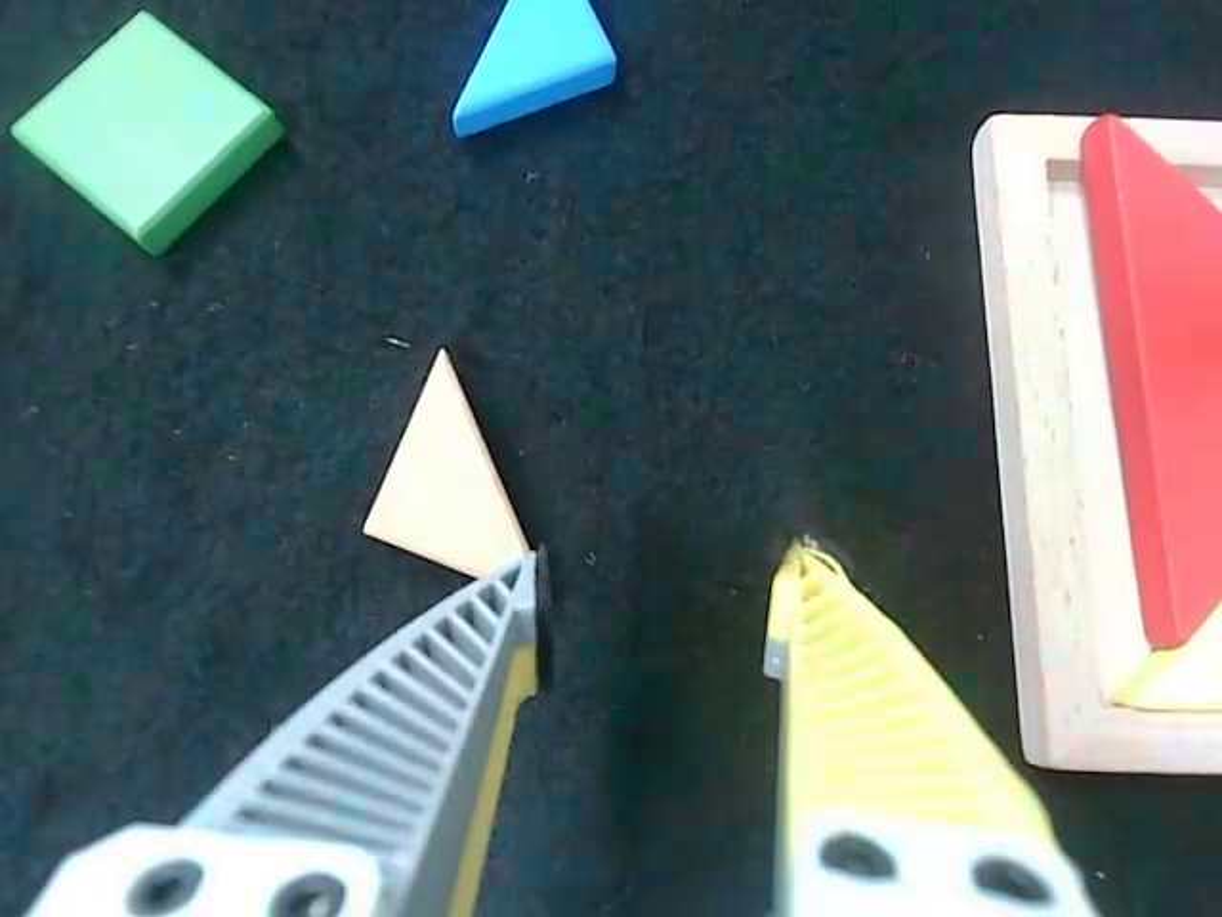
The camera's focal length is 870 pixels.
the green square at pixel [146, 128] width across	1.4 inches.
line length the green square at pixel [146, 128] to the small cream triangle at pixel [440, 507]	3.6 inches.
viewer distance to the blue triangle at pixel [548, 56]	6.7 inches.
